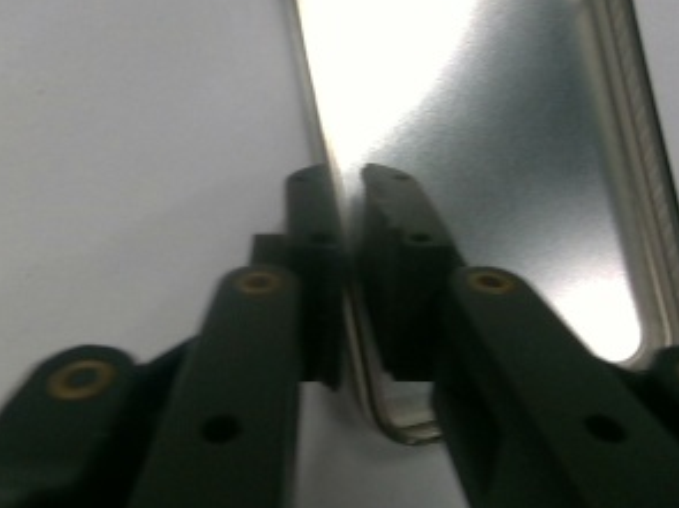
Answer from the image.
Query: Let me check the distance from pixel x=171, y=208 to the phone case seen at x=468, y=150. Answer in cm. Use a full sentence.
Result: The 3D distance between pixel x=171, y=208 and the phone case seen at x=468, y=150 comes to 6.8cm.
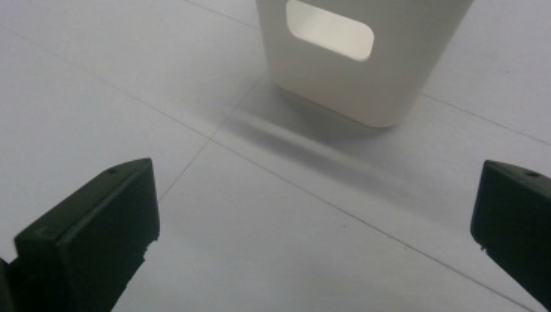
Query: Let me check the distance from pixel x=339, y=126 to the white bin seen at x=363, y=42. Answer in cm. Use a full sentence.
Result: The 3D distance between pixel x=339, y=126 and the white bin seen at x=363, y=42 comes to 6.9cm.
